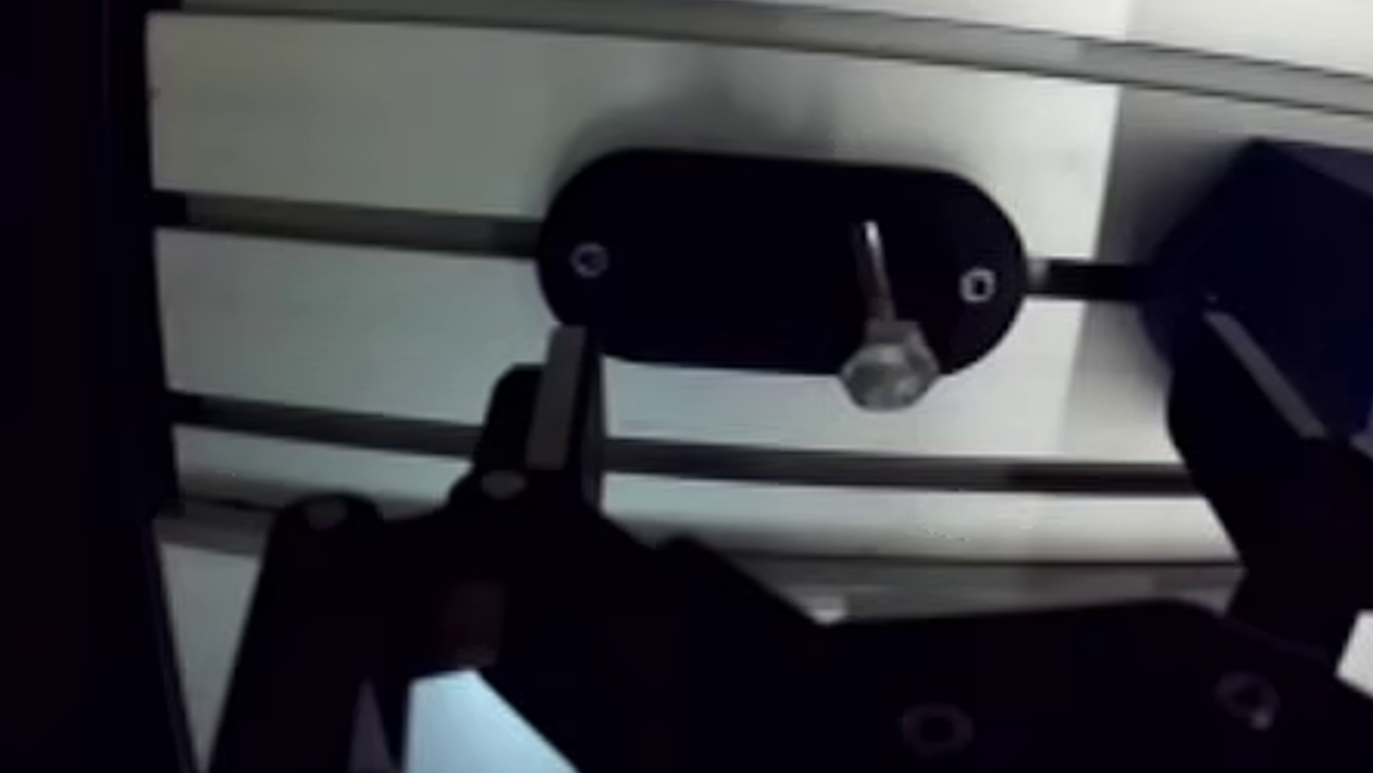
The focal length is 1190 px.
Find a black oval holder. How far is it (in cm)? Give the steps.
Location: (712, 264)
Endpoints: (541, 229), (1020, 308)
Size in pixels = sqrt((1020 - 541)**2 + (308 - 229)**2) = 485 px
True size ~ 10.3 cm
Depth = focal length * true size / size in pixels = 1190 * 10.3 / 485 = 25.3 cm
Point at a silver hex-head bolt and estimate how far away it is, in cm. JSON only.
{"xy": [882, 316], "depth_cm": 21.7}
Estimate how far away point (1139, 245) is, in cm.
25.6
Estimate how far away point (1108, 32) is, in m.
0.242
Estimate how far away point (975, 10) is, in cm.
24.1
